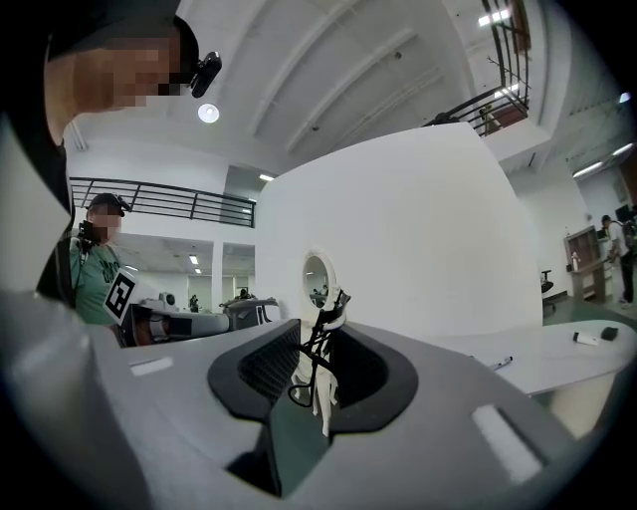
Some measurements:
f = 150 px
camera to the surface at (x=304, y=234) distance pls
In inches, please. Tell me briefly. Measured from the camera, the surface at (x=304, y=234) is 72.5 in away.
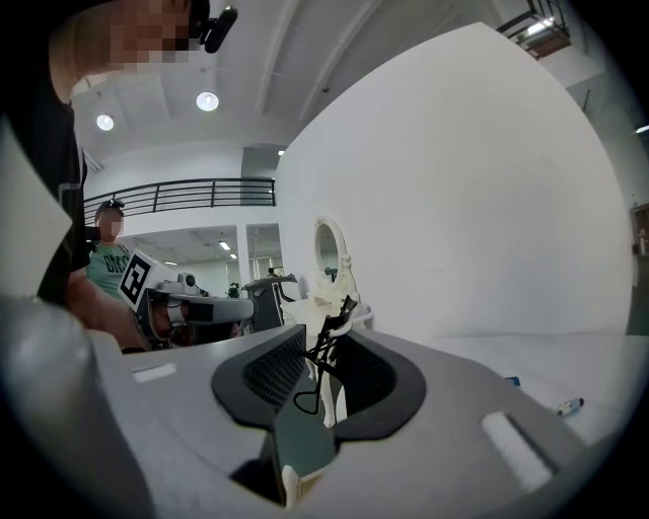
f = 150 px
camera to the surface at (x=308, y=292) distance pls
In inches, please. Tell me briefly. Measured from the camera, the surface at (x=308, y=292) is 78.1 in away.
